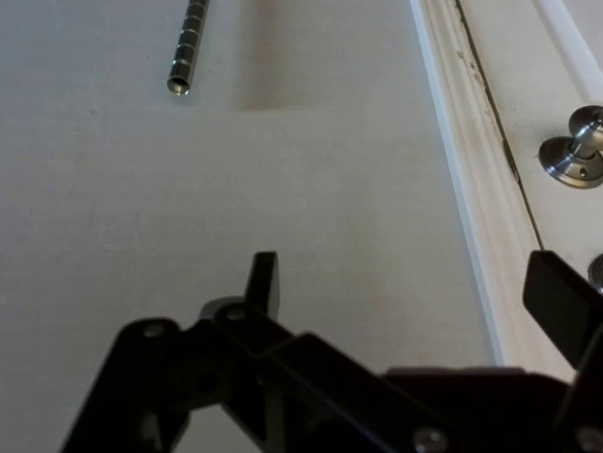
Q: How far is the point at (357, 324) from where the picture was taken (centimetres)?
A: Roughly 35.3 centimetres.
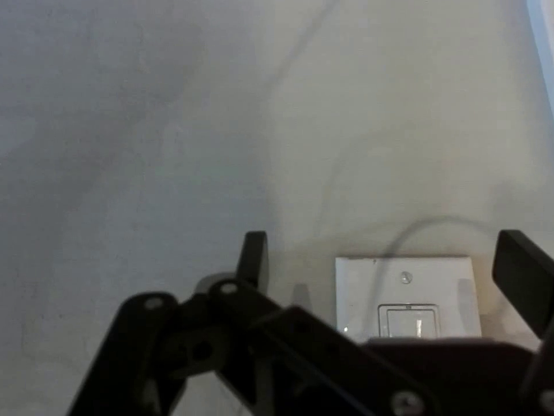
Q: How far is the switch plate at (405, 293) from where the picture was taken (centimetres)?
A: Roughly 23.9 centimetres.
